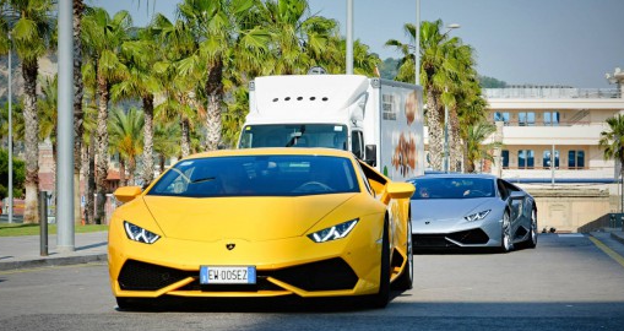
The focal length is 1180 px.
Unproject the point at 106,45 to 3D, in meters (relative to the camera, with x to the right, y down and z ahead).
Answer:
(-9.20, -5.34, 52.63)

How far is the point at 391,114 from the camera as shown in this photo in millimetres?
25467

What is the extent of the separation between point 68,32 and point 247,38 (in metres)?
22.1

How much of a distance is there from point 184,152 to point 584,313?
59.8m

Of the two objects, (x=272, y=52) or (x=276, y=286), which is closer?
(x=276, y=286)

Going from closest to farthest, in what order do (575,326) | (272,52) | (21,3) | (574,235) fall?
(575,326) < (574,235) < (21,3) < (272,52)

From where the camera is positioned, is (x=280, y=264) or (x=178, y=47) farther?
(x=178, y=47)

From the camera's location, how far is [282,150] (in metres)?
11.6

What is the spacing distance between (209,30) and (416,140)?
16.0 m

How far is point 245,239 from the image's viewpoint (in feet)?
31.2

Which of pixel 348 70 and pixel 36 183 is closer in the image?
pixel 348 70

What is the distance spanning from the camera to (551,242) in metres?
27.9

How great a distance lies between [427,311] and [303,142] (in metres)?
12.8

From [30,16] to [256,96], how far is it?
20952 mm

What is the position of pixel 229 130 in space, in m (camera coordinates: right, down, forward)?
(-4.72, -2.01, 67.64)

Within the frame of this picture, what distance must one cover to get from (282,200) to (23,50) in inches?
1331

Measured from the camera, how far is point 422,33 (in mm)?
58191

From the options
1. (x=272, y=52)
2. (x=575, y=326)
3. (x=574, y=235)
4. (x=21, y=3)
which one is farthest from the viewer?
(x=272, y=52)

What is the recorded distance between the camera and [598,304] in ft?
35.5

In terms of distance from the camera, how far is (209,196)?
10463mm

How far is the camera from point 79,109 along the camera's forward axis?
37.2 m

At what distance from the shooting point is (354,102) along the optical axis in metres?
23.6

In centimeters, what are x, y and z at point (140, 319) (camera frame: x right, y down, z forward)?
(-138, 124, 948)
